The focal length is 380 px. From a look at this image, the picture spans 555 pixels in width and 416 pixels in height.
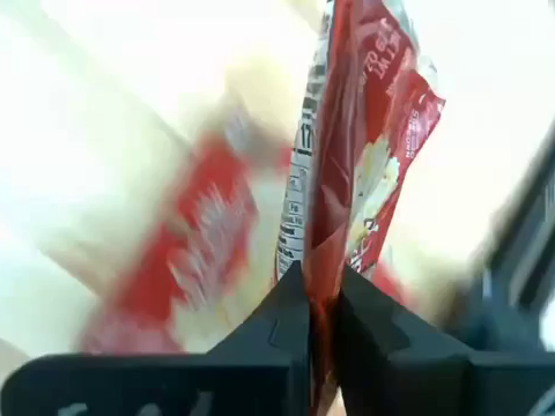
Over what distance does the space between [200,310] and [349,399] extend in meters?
0.156

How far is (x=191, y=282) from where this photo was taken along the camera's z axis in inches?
8.77

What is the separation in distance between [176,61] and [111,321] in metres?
0.153

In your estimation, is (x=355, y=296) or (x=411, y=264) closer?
(x=355, y=296)

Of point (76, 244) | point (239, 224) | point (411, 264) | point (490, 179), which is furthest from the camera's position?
point (490, 179)

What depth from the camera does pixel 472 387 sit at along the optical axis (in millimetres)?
38

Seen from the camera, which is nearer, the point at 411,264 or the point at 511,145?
the point at 411,264

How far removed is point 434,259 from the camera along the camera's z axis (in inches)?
12.12

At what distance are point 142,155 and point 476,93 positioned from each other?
0.293 m

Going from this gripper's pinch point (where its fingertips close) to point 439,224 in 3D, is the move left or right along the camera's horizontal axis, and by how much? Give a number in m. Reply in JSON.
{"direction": "right", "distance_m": 0.123}

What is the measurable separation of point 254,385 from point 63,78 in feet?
0.706

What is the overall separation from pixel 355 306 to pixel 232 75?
19.8 centimetres

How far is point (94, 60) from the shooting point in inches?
8.10

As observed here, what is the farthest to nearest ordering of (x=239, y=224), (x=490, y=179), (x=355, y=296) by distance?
(x=490, y=179), (x=239, y=224), (x=355, y=296)

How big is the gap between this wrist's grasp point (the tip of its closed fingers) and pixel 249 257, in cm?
13.5

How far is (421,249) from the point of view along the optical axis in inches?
11.92

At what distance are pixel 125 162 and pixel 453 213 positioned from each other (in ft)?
0.858

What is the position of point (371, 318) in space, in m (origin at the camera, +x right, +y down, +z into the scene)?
(0.018, 0.021, 0.070)

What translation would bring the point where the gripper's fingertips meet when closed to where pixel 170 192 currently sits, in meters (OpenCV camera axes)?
(-0.075, -0.028, 0.112)

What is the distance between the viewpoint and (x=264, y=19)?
0.816 feet

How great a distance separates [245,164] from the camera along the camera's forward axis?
0.788ft

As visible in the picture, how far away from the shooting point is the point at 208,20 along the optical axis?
0.233 meters

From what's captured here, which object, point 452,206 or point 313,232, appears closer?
point 313,232

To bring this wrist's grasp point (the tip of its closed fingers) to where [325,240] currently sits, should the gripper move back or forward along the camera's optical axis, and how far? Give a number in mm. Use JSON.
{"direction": "back", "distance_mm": 26}

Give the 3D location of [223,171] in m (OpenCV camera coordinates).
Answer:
(-0.033, -0.023, 0.234)

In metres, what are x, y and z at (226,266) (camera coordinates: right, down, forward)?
(-0.031, 0.036, 0.232)

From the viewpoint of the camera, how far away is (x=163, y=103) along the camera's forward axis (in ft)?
0.725
